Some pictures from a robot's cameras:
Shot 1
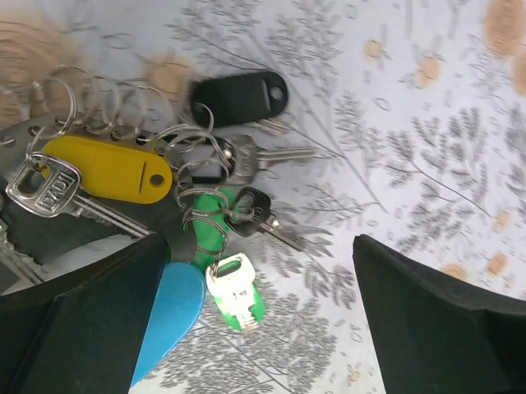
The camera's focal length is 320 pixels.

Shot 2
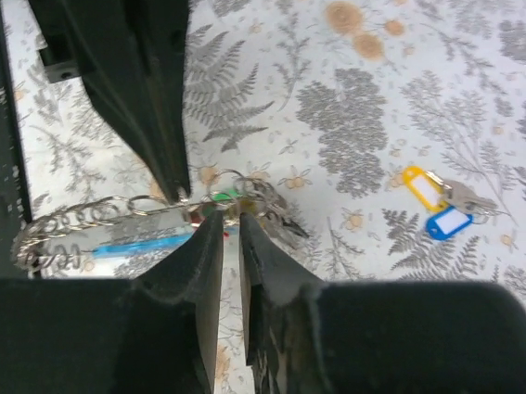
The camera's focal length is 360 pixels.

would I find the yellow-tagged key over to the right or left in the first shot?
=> left
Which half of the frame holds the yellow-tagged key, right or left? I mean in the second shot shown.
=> right
